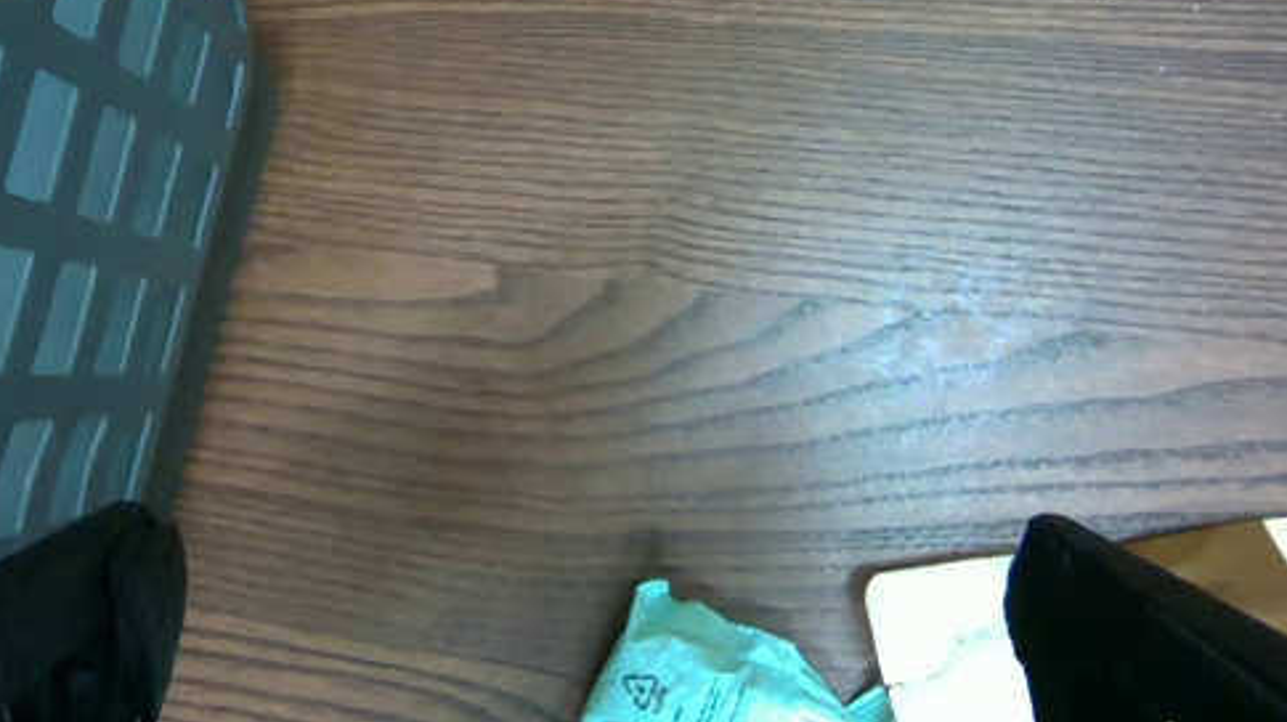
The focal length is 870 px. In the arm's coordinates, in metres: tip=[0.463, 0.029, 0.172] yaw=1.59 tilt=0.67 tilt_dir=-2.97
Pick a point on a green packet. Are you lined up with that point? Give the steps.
Green packet: pixel (701, 670)
Where the gripper would land if lowered straight down: (652, 471)
Offset right in the picture ≈ 0.014 m
Offset up in the picture ≈ -0.051 m
Picture right, in the arm's axes = (cos(yaw), sin(yaw)) = (cos(1.59), sin(1.59)) = (-0.019, 1.000)
Picture up, in the arm's axes = (-sin(yaw), cos(yaw)) = (-1.000, -0.019)
Move = offset right × picture right + offset up × picture up = 0.014 × (-0.019, 1.000) + (-0.051) × (-1.000, -0.019) = (0.051, 0.015) m
New position = tip + move = (0.463, 0.029) + (0.051, 0.015) = (0.514, 0.044) m
Distance to move = √(0.051² + 0.015²) = 0.053 m
Lined up (within 0.02 m)? 0.053 ≥ 0.02, so no
